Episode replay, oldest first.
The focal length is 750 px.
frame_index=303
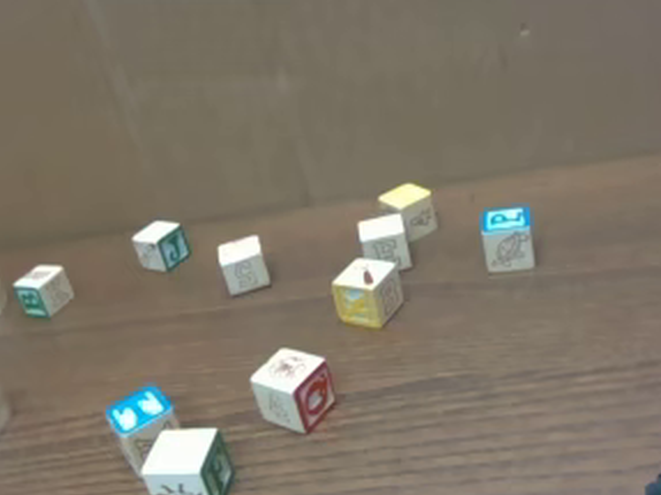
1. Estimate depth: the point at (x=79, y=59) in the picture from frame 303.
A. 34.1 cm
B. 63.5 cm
B
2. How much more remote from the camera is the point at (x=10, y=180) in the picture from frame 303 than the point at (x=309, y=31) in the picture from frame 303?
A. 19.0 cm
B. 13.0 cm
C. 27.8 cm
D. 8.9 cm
B
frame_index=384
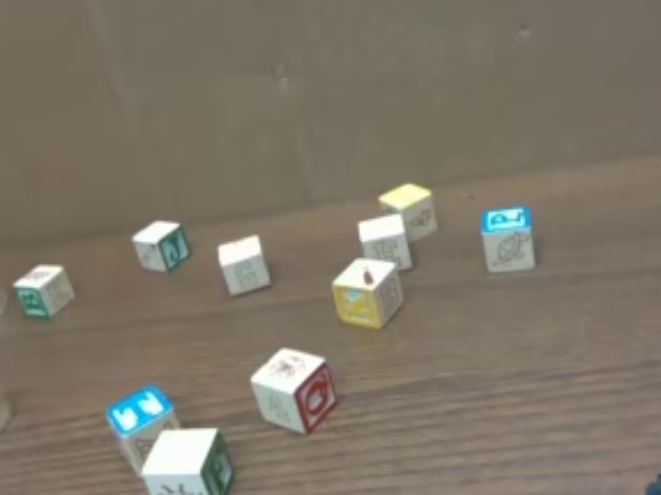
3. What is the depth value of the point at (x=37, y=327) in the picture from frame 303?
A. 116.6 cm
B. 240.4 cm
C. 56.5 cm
C
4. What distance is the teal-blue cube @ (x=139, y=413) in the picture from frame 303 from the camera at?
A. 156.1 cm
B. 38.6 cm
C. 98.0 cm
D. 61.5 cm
B
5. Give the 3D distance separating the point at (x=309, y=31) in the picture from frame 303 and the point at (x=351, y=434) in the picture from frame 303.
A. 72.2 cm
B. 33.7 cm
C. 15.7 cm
B
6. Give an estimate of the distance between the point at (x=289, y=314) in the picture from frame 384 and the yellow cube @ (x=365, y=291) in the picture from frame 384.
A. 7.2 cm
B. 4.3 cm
A
